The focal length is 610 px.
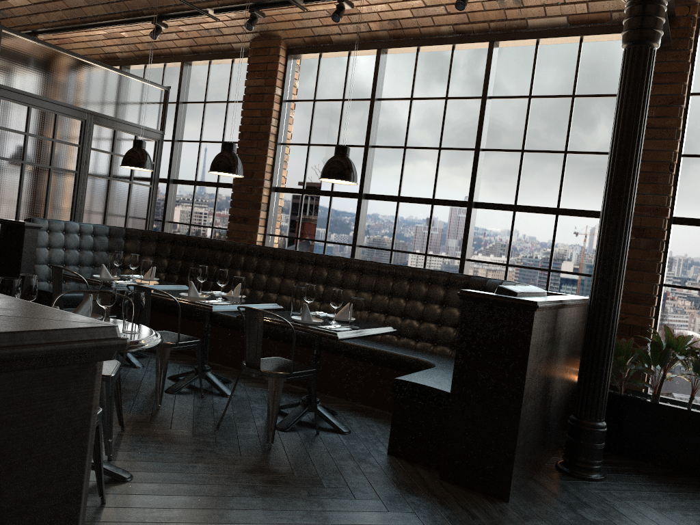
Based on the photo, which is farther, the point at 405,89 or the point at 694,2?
the point at 405,89

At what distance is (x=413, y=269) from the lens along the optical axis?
5.59 metres

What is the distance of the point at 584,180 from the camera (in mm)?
5374

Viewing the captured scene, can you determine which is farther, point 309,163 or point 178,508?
point 309,163

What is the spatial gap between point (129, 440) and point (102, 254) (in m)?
3.67

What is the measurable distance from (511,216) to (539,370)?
2309mm

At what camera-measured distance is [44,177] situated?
21.8 ft

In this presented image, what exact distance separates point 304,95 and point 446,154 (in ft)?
6.38

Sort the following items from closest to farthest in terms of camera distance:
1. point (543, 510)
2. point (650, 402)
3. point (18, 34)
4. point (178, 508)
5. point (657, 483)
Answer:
point (178, 508)
point (543, 510)
point (657, 483)
point (650, 402)
point (18, 34)

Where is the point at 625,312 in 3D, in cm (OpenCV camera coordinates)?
(226, 41, 498)

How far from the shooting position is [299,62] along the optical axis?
7041mm

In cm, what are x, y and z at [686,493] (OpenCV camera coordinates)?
(220, 151, 397)

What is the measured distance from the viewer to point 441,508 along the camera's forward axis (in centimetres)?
324

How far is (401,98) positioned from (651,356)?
3451 millimetres

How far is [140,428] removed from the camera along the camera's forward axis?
12.7 feet

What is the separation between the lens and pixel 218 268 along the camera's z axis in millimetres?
6745

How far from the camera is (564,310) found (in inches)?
162

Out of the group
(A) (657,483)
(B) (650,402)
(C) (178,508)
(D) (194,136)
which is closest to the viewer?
(C) (178,508)

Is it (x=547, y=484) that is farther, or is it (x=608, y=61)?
(x=608, y=61)

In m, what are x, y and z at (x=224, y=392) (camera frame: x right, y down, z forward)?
(-1.01, 1.04, 4.88)

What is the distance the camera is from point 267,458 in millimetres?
3640

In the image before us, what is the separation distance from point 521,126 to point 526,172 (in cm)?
44

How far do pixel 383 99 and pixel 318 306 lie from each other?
2.31 meters
